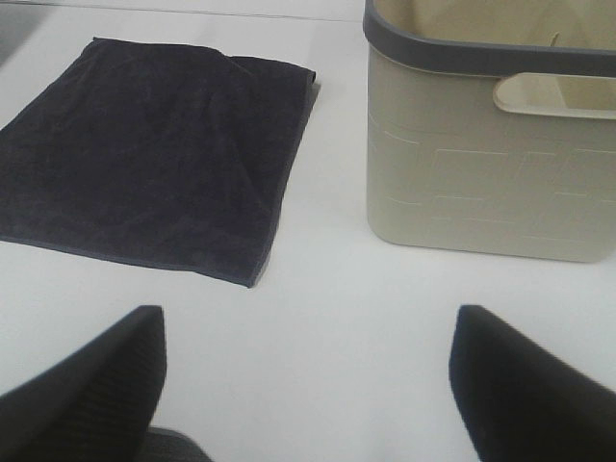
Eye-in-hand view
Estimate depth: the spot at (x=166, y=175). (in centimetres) 49 cm
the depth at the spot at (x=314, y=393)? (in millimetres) 354 mm
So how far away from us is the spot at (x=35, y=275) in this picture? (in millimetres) 420 mm
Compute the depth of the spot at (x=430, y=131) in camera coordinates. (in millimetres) 317 mm
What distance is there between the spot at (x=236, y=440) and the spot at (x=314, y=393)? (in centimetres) 6 cm
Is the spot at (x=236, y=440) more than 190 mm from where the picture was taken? yes
